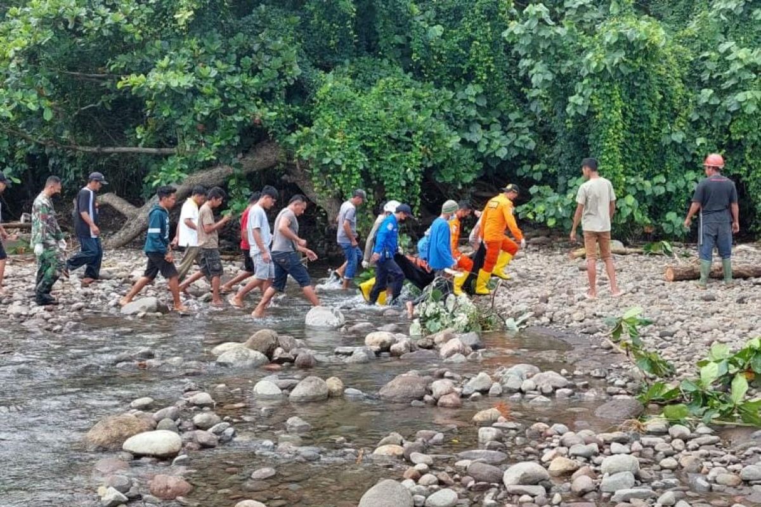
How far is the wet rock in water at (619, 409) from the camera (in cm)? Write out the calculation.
Edges: (595, 409), (644, 409)
Physical span ≈ 38.3 cm
Span in the image = 644 - 595 = 49 px
Focal length ≈ 890 px
Distance = focal length × physical span / span in the image = 890 × 38.3 / 49 = 695.7 cm
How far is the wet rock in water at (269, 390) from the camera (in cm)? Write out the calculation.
Edges: (252, 389), (282, 391)
Physical span ≈ 26.8 cm
Span in the image = √((282 - 252)² + (391 - 389)²) = 30 px
Distance = focal length × physical span / span in the image = 890 × 26.8 / 30 = 795.1 cm
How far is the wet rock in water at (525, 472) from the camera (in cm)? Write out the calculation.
Edges: (502, 477), (548, 474)
Physical span ≈ 29.0 cm
Span in the image = √((548 - 502)² + (477 - 474)²) = 46 px
Distance = focal length × physical span / span in the image = 890 × 29.0 / 46 = 561.1 cm
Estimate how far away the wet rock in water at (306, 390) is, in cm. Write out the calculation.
Edges: (289, 393), (329, 392)
Physical span ≈ 34.5 cm
Span in the image = √((329 - 289)² + (393 - 392)²) = 40 px
Distance = focal length × physical span / span in the image = 890 × 34.5 / 40 = 767.6 cm
